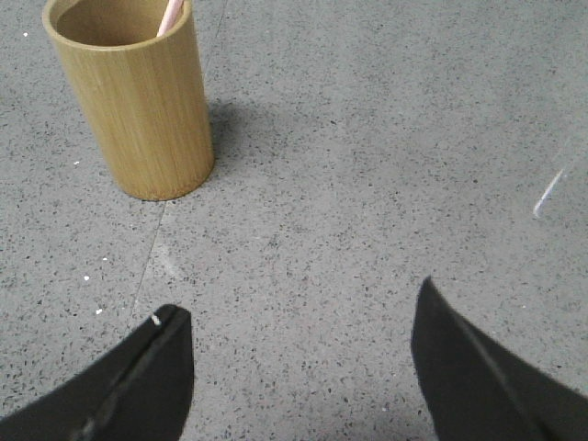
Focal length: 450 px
Which half of the frame is the better place to drop a tool that must not touch the bamboo holder at pixel (138, 110), right or left?
right
If this photo were rotated a quarter turn clockwise, which part would the bamboo holder at pixel (138, 110) end up in, top or bottom?
top
